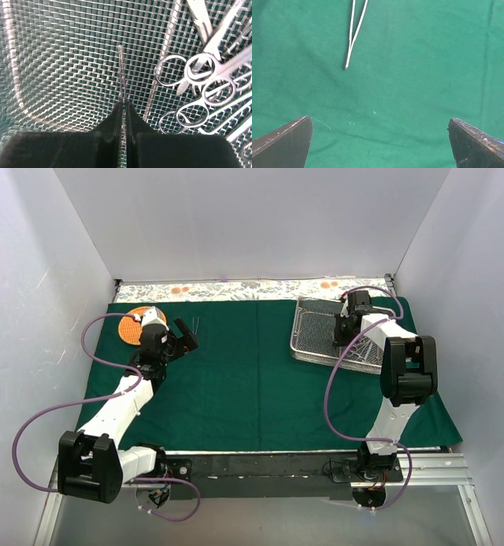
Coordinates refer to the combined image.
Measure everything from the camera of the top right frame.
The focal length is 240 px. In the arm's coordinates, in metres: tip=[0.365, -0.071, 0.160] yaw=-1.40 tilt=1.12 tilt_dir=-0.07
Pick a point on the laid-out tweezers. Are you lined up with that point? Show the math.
Laid-out tweezers: pixel (349, 57)
Where the gripper would land if it went straight down: (326, 130)
Error right in the image ~ 0.021 m
Error up in the image ~ 0.088 m
Image right, in the arm's axes = (cos(yaw), sin(yaw)) = (cos(-1.40), sin(-1.40)) = (0.170, -0.985)
Image up, in the arm's axes = (-sin(yaw), cos(yaw)) = (0.985, 0.170)
Move = error right * image right + error up * image up = 0.021 * (0.170, -0.985) + 0.088 * (0.985, 0.170) = (0.090, -0.006) m
Target = tip + move = (0.365, -0.071) + (0.090, -0.006) = (0.455, -0.077) m
Distance to move = sqrt(0.090**2 + (-0.006)**2) = 0.090 m
Lined up (within 0.02 m)? 0.090 >= 0.02, so no
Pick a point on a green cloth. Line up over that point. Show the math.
Green cloth: pixel (422, 69)
Where the gripper would land if it went straight down: (326, 130)
Error right in the image ~ 0.130 m
Error up in the image ~ 0.088 m
Image right, in the arm's axes = (cos(yaw), sin(yaw)) = (cos(-1.40), sin(-1.40)) = (0.170, -0.985)
Image up, in the arm's axes = (-sin(yaw), cos(yaw)) = (0.985, 0.170)
Move = error right * image right + error up * image up = 0.130 * (0.170, -0.985) + 0.088 * (0.985, 0.170) = (0.109, -0.113) m
Target = tip + move = (0.365, -0.071) + (0.109, -0.113) = (0.474, -0.184) m
Distance to move = sqrt(0.109**2 + (-0.113)**2) = 0.157 m
Lined up before the move (within 0.02 m)? 0.157 >= 0.02, so no
